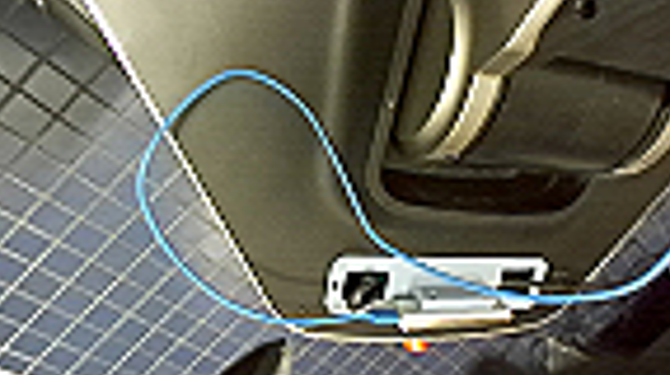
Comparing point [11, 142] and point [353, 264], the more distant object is point [11, 142].
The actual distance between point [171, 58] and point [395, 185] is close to 7.3 inches.
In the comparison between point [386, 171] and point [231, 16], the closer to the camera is point [231, 16].
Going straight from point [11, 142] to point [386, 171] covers 20.1 inches.
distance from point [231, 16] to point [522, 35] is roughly 6.8 inches
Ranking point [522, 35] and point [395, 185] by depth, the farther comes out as point [395, 185].
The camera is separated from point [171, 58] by 10.5 inches.
